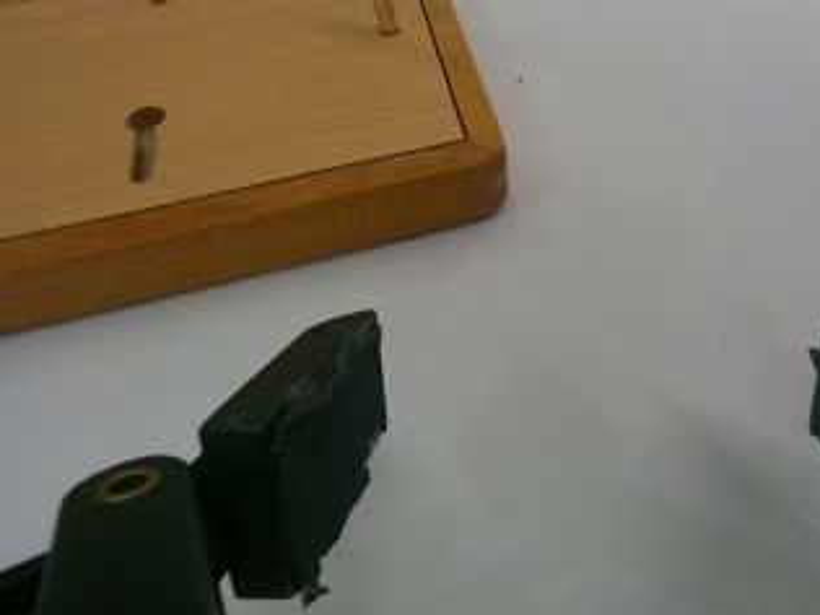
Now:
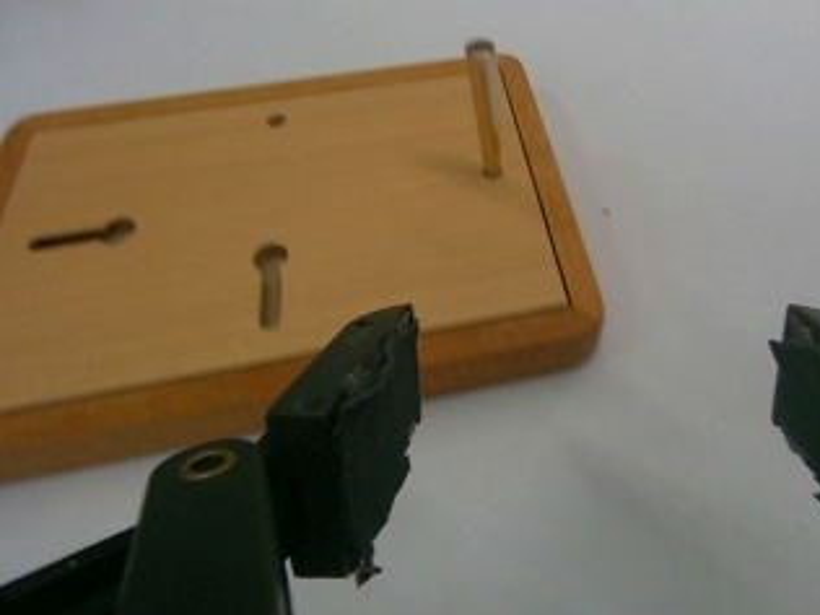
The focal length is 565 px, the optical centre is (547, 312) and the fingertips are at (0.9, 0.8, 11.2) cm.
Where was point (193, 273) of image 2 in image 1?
[59, 138]
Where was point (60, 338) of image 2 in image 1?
out of view
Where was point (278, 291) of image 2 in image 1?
[154, 149]
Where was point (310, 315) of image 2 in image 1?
[186, 166]
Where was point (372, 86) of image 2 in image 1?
out of view
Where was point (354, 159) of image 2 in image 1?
[241, 29]
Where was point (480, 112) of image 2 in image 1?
out of view
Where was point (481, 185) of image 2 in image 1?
[376, 43]
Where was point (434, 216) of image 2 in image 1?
[325, 72]
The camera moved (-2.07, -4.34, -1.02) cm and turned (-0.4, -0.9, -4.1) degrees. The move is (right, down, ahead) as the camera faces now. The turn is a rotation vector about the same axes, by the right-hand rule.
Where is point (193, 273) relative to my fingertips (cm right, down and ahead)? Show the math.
In image 1: (59, 138)
Lens distortion: small
Corrected for the turn = (59, 138) rotated by (0.4, 0.9, 4.1) degrees = (87, 102)
Disparity in y = 102 − 273 = -171 px
Pixels from centre = 102 − 312 = -210 px
Depth = (focal length × move down − pixels from centre × move ahead) / disparity = (565 × (-4.34) − (-210) × (-1.02)) / (-171) = (-2452.1 − 214.2) / (-171) = -2666.3 / (-171) = 15.6 cm
Right of the camera = (x − centre x) × depth / focal length = (193 − 547) × 15.6 / 565 = -9.8 cm
Down from the camera = (y − centre y) × depth / focal length = (273 − 312) × 15.6 / 565 = -1.1 cm
From the fingertips = (right, down, depth) − fingertips = (-9.8, -1.1, 15.6) − (0.9, 0.8, 11.2) = (-10.7, -1.9, 4.4) cm
Between the fingers? no
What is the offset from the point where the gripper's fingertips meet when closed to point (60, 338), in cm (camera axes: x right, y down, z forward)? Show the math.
In image 1: out of view, so can't triangulate
Estimated depth ≈ 14.3 cm
Right of the camera ≈ -12.5 cm
Down from the camera ≈ 0.7 cm
From the fingertips = (right, down, depth) − fingertips = (-12.5, 0.7, 14.3) − (0.9, 0.8, 11.2) = (-13.4, -0.1, 3.1) cm
Between the fingers? no
